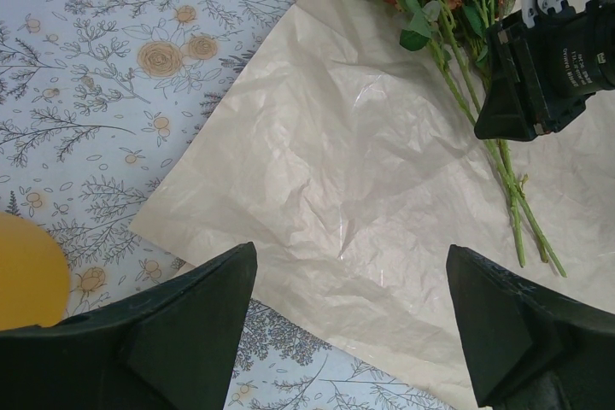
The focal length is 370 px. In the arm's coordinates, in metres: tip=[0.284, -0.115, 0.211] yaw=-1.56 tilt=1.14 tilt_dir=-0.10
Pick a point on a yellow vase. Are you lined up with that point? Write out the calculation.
Yellow vase: pixel (31, 279)
Where the gripper would land, going straight down: (303, 282)
Offset right in the picture ~ -0.186 m
Offset up in the picture ~ -0.005 m
Picture right, in the arm's axes = (cos(yaw), sin(yaw)) = (cos(-1.56), sin(-1.56)) = (0.011, -1.000)
Picture up, in the arm's axes = (-sin(yaw), cos(yaw)) = (1.000, 0.011)
Move = offset right * picture right + offset up * picture up = -0.186 * (0.011, -1.000) + (-0.005) * (1.000, 0.011) = (-0.007, 0.186) m
New position = tip + move = (0.284, -0.115) + (-0.007, 0.186) = (0.277, 0.071) m
Length of the move = sqrt((-0.007)**2 + 0.186**2) = 0.186 m
Lined up (within 0.02 m)? 0.186 >= 0.02, so no
